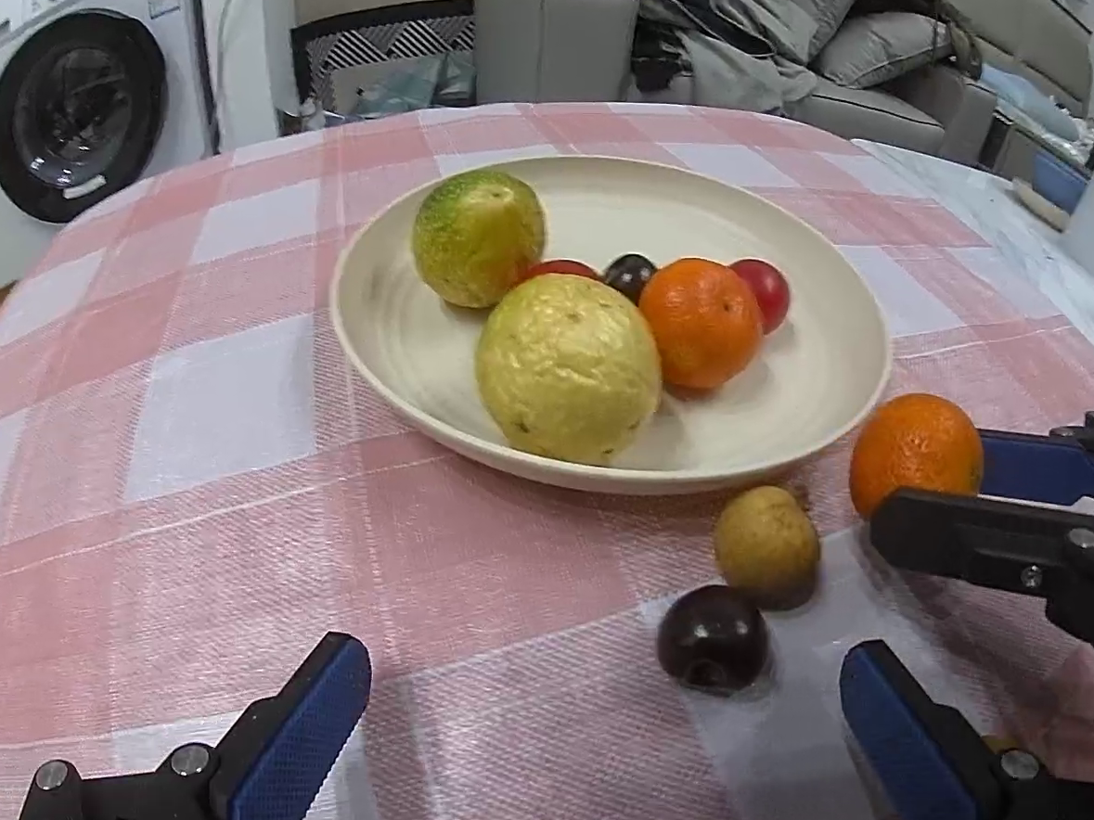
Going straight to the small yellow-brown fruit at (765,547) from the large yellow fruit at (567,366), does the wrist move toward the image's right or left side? right
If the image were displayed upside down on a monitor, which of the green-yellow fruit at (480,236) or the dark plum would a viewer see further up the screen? the dark plum
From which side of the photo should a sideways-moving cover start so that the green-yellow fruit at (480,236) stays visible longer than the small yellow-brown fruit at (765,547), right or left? right
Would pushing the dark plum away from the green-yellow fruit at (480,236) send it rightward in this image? yes
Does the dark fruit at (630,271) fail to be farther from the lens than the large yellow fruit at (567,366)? no
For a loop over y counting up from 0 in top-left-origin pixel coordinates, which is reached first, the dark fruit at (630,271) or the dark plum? the dark fruit
